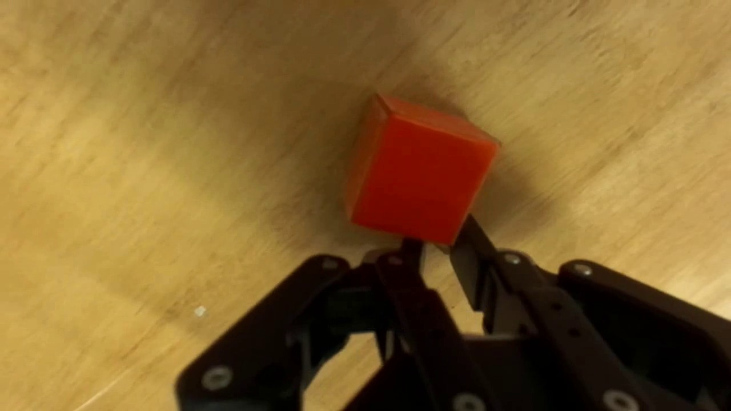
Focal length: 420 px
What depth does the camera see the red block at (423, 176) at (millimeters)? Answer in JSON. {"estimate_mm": 117}
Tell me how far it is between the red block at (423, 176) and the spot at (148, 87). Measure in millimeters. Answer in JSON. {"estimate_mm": 88}
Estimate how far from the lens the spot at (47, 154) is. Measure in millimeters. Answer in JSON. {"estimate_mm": 133}
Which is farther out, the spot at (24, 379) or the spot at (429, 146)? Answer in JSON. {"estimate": "spot at (24, 379)"}
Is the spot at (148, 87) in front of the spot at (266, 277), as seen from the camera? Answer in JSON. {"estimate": true}
